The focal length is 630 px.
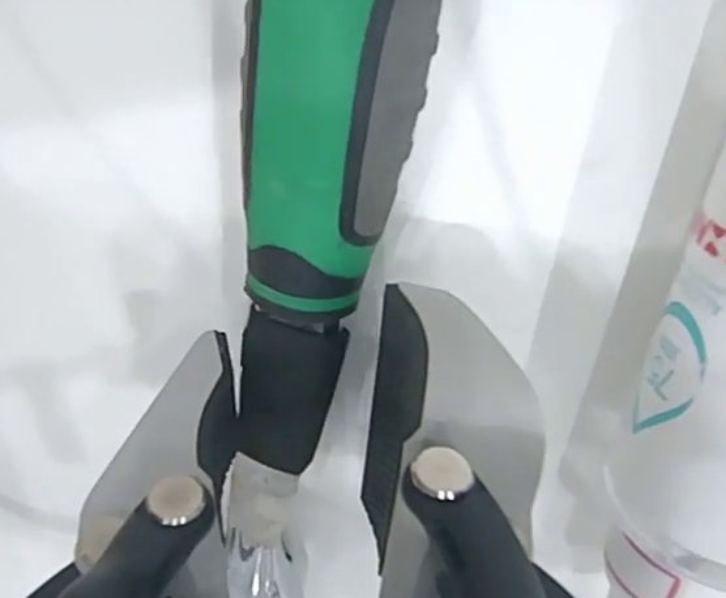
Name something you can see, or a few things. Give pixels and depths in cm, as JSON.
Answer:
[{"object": "green-handled ratchet wrench", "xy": [347, 8], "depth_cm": 7.9}]

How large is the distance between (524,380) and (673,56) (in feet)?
0.19

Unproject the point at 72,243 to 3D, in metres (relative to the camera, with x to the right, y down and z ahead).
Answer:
(-0.065, -0.011, 0.137)

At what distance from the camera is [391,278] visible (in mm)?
131

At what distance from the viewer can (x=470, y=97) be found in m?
0.11

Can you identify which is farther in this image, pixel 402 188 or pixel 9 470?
pixel 9 470

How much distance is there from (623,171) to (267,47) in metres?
0.07

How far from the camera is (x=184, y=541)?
80mm

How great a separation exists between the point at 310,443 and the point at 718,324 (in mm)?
70

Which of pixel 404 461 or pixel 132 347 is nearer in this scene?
pixel 404 461

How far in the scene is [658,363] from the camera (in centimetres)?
10.9

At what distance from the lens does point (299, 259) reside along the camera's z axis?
100 mm

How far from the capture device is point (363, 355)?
0.14 m

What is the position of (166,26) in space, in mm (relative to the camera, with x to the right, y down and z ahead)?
(-36, -49, 113)

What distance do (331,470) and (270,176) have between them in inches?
3.53

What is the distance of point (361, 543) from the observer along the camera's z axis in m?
0.17

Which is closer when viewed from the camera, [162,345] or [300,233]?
[300,233]

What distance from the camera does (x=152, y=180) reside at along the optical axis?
12.7cm
